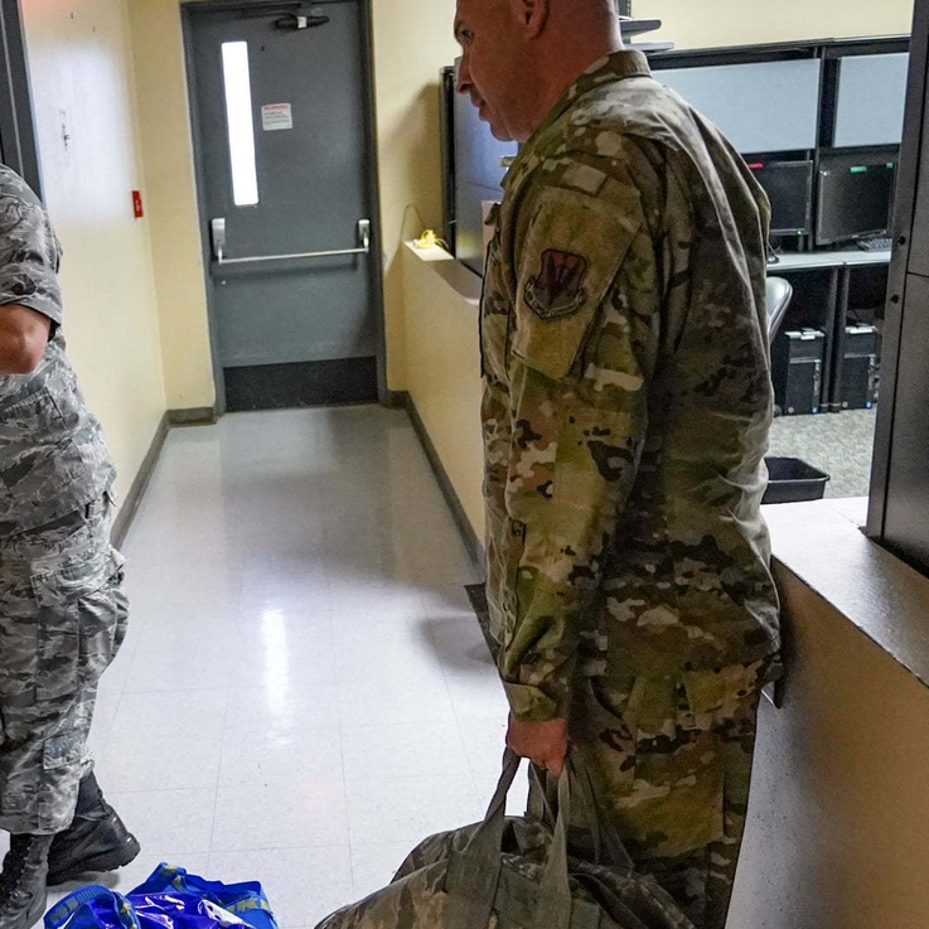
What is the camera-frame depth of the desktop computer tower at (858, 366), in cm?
575.4
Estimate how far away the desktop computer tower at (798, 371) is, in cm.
565.2
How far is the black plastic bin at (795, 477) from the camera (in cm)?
281.2
